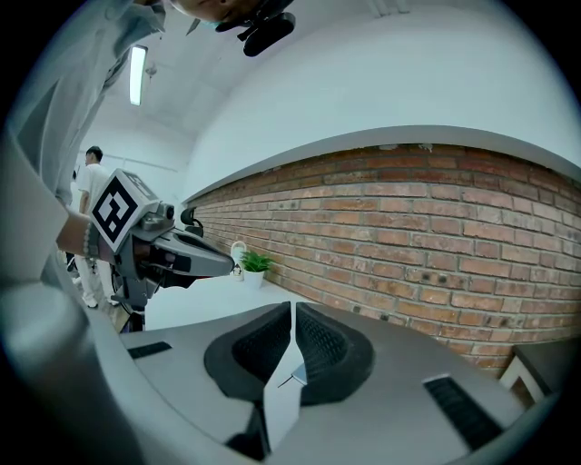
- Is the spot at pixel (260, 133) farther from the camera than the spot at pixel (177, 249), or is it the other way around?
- The spot at pixel (260, 133) is farther.
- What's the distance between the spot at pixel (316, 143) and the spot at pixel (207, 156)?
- Approximately 1789 mm.
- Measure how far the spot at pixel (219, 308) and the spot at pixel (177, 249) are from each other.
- 454 mm
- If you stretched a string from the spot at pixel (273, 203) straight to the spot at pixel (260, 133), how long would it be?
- Somewhere around 499 mm.
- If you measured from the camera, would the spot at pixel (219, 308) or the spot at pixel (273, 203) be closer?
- That would be the spot at pixel (219, 308).
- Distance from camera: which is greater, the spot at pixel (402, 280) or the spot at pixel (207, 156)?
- The spot at pixel (207, 156) is further away.
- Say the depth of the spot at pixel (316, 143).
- About 519 mm from the camera.
